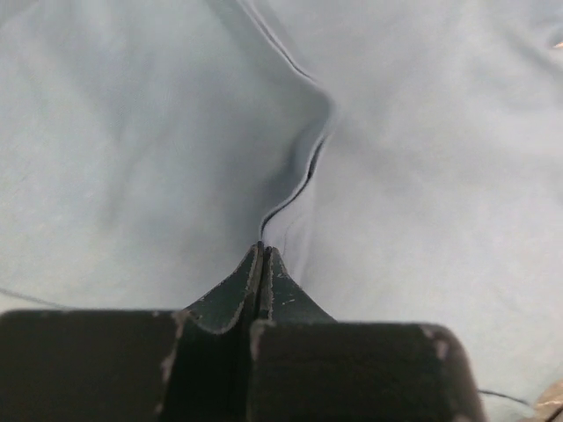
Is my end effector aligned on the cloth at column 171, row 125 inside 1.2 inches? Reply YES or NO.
NO
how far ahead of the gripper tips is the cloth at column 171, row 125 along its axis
Roughly 55 millimeters.
